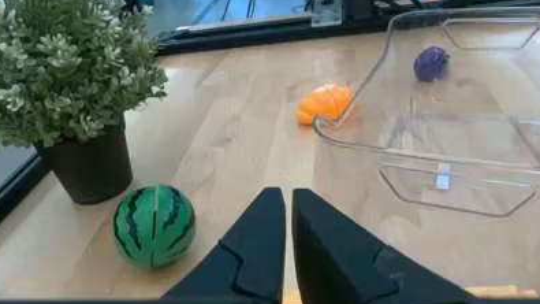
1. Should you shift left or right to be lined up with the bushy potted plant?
Left
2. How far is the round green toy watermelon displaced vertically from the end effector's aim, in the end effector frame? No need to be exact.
Down 11 centimeters
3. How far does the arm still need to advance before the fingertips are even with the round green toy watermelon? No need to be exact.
17 centimeters
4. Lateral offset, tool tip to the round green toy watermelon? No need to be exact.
Left 8 centimeters
